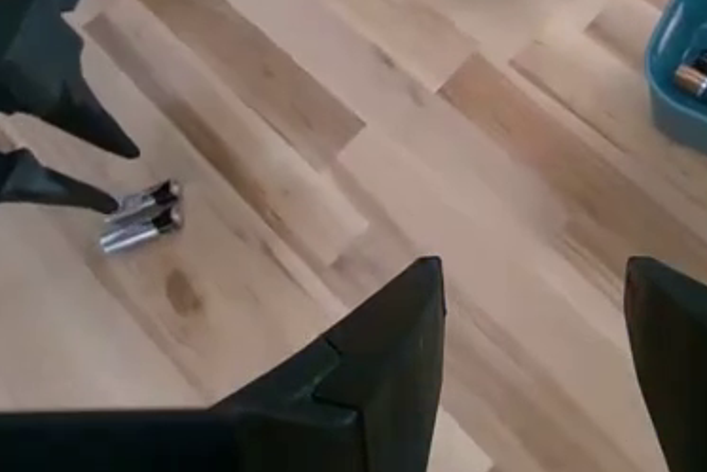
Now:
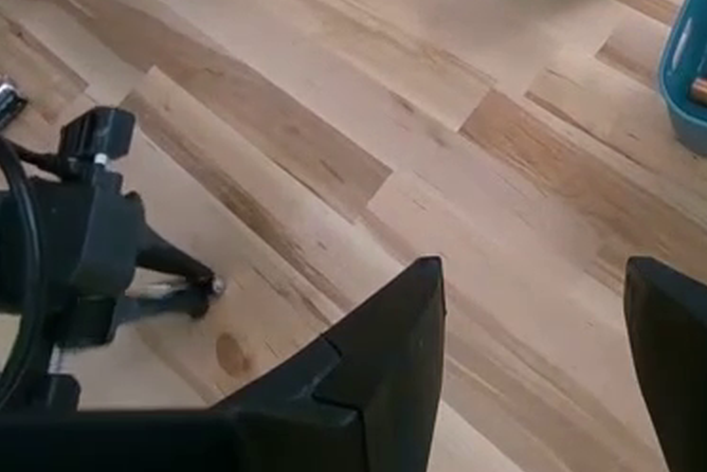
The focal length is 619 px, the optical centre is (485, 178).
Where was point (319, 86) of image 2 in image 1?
[299, 30]
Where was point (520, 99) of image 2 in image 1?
[503, 66]
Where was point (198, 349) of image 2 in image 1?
[147, 283]
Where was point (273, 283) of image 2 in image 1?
[233, 225]
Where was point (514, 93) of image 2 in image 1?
[498, 60]
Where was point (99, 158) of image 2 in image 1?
moved
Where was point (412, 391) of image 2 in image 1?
on the gripper
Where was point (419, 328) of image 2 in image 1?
on the gripper
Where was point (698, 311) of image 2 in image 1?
on the gripper
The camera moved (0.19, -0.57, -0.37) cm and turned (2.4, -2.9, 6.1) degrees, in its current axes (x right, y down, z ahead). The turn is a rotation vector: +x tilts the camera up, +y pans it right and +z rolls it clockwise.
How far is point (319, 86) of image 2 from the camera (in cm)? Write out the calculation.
Match in image 1: (299, 30)
Lens distortion: small
Corrected for the turn = (299, 30) rotated by (-2.4, 2.9, -6.1) degrees = (321, 77)
Disparity in y = 77 - 86 = -9 px, too small to triangulate
Estimated depth ≈ 44.2 cm
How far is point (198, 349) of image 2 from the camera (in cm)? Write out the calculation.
Match in image 1: (147, 283)
Lens distortion: small
Corrected for the turn = (147, 283) rotated by (-2.4, 2.9, -6.1) degrees = (198, 340)
Disparity in y = 340 - 349 = -9 px, too small to triangulate
Estimated depth ≈ 39.1 cm
